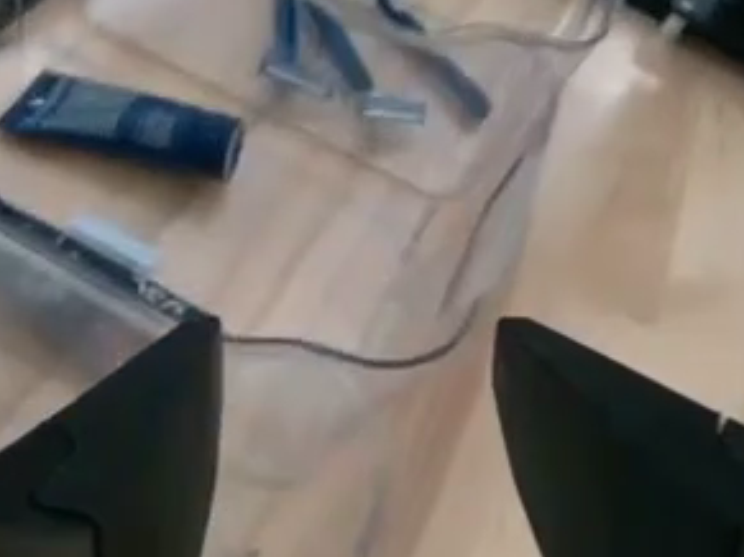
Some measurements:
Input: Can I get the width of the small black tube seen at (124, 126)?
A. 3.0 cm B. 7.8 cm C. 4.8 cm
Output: A.
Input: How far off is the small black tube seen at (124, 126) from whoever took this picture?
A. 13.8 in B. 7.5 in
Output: A.
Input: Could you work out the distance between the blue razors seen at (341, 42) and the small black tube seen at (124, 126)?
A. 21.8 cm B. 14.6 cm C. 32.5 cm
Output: B.
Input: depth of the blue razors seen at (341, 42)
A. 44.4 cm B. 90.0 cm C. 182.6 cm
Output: A.
